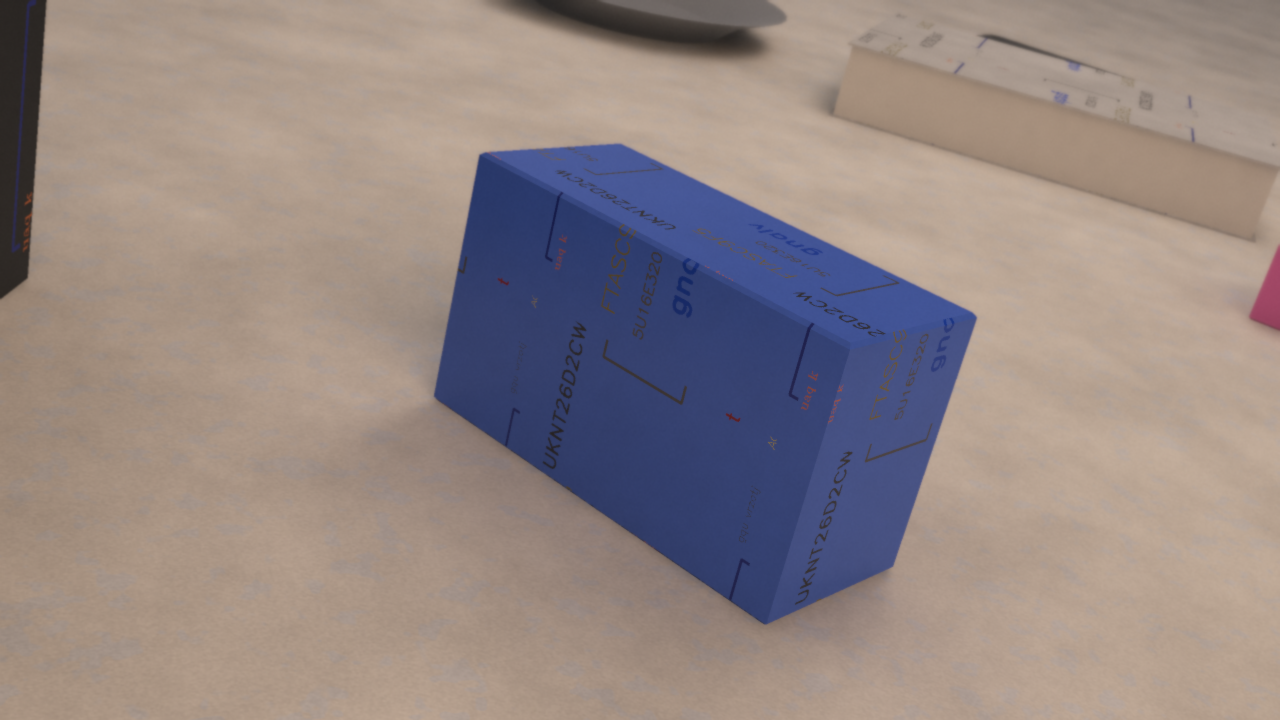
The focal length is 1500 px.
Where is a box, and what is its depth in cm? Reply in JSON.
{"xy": [698, 369], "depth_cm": 26.3}
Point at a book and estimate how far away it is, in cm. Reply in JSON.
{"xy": [1062, 123], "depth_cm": 62.4}
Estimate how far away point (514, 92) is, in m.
0.566
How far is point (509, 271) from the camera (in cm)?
29.2
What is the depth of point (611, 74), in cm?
63.1
